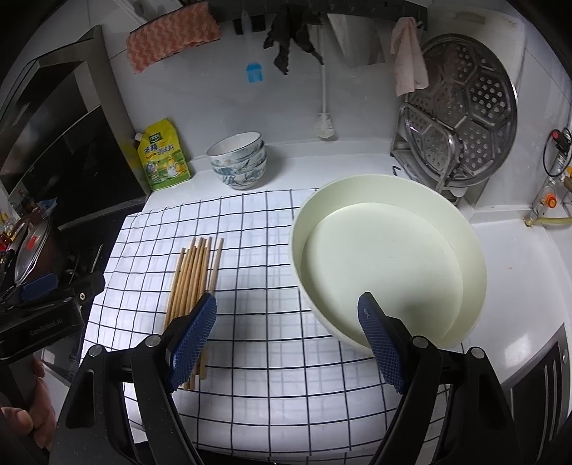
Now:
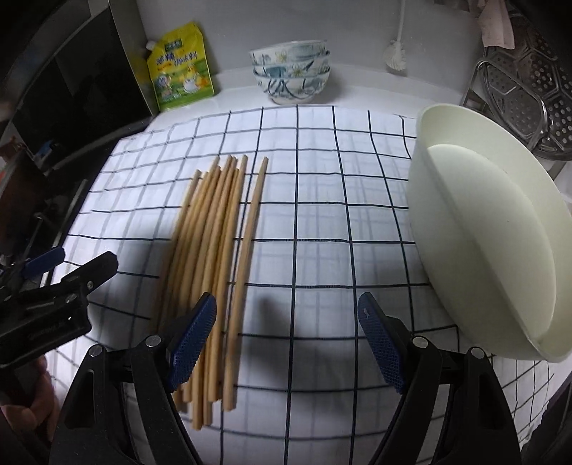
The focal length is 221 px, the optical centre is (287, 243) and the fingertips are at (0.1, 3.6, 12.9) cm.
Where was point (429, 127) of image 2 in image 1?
[328, 198]
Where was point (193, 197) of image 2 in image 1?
[182, 265]
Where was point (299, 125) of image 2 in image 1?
[243, 210]
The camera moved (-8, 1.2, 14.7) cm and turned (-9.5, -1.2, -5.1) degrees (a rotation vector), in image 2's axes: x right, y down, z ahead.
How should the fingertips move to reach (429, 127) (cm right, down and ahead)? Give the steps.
Match in image 1: (328, 198)
Lens distortion: too large to triangulate
Depth ≈ 17.2 cm
Right of the camera ≈ 15.0 cm
Down from the camera ≈ -12.3 cm
From the fingertips = (right, down, depth) - fingertips = (15.0, -12.3, 17.2) - (0.1, 3.6, 12.9) = (14.9, -15.9, 4.3) cm
Would closing now pinch that exact spot? no
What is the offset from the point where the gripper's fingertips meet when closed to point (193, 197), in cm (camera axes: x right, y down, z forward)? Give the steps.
Match in image 1: (182, 265)
Lens distortion: too large to triangulate
Depth ≈ 21.2 cm
Right of the camera ≈ -9.7 cm
Down from the camera ≈ -4.8 cm
From the fingertips = (right, down, depth) - fingertips = (-9.7, -4.8, 21.2) - (0.1, 3.6, 12.9) = (-9.8, -8.4, 8.3) cm
Would closing now pinch that exact spot? no
